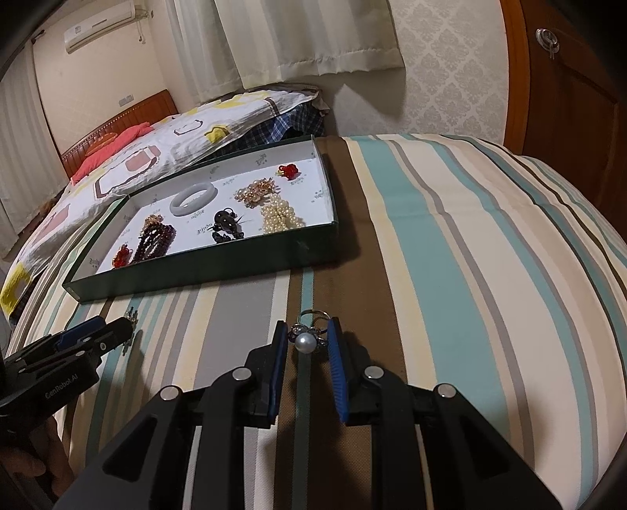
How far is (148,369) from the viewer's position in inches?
5.32

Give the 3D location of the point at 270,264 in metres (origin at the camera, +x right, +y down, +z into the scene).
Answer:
(-0.025, -0.003, 0.169)

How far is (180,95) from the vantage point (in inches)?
68.15

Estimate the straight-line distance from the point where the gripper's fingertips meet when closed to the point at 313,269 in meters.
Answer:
0.056

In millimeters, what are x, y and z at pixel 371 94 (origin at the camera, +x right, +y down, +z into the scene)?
(232, -621, 665)

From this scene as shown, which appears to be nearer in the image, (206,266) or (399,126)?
(206,266)

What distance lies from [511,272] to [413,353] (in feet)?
0.355

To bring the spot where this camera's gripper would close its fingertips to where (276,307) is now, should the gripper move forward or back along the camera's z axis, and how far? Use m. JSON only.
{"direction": "forward", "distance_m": 0.027}

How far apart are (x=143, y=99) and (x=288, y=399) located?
9.964 ft

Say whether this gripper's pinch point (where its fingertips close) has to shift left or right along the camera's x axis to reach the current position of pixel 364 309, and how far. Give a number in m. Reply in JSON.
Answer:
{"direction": "right", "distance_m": 0.034}

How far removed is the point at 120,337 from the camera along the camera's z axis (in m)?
0.138

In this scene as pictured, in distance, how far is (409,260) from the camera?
160mm

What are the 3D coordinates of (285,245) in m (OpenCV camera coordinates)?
(-0.013, -0.015, 0.158)

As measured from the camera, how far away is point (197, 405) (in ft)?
0.215

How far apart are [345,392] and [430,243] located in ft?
0.462

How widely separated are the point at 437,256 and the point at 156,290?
237 mm

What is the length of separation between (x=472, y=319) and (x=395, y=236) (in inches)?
3.42

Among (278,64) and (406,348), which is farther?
(278,64)

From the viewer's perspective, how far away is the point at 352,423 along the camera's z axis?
0.064 m

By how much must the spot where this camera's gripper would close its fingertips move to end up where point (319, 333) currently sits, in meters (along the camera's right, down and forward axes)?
(0.006, -0.002, -0.002)

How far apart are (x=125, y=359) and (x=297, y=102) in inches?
37.47

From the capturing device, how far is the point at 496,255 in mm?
146

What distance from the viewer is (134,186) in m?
0.546

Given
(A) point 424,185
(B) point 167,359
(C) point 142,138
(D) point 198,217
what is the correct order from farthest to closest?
(C) point 142,138 → (D) point 198,217 → (A) point 424,185 → (B) point 167,359

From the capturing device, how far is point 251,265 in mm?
168

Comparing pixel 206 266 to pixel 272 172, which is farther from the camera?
pixel 272 172

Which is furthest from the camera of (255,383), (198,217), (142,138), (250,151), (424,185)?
(142,138)
